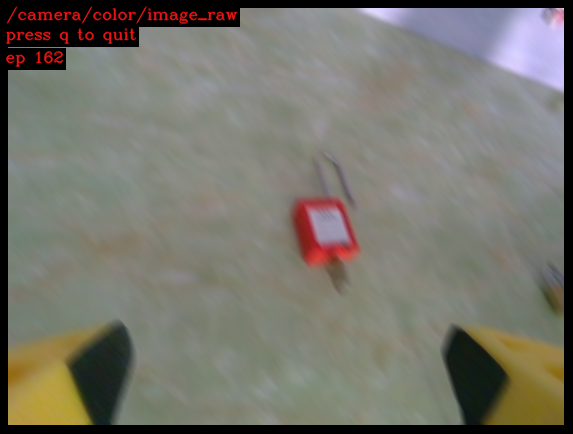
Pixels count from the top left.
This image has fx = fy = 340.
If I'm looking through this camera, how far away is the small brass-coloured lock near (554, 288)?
31.6 centimetres
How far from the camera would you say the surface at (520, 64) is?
52.9 centimetres
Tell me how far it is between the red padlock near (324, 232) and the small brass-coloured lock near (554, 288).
23.8 centimetres
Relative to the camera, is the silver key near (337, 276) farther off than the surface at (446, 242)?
no
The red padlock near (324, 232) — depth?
25.4 centimetres
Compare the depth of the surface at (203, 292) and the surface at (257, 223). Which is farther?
the surface at (257, 223)
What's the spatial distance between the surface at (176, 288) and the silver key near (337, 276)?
11.4 centimetres
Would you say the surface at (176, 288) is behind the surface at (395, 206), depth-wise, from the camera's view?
no
